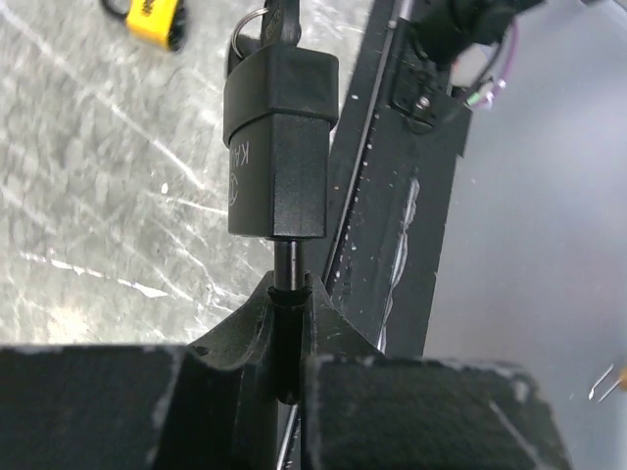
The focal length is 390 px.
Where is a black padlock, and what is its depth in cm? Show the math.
Position in the image: (281, 98)
Edge pixels: (281, 44), (281, 239)
Size in pixels = 239 - 44 = 195 px
Physical size ≈ 4.8 cm
Distance = focal length × physical size / size in pixels = 390 × 4.8 / 195 = 9.6 cm
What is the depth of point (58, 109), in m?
0.303
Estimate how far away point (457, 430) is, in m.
0.031
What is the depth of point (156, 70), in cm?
33.6
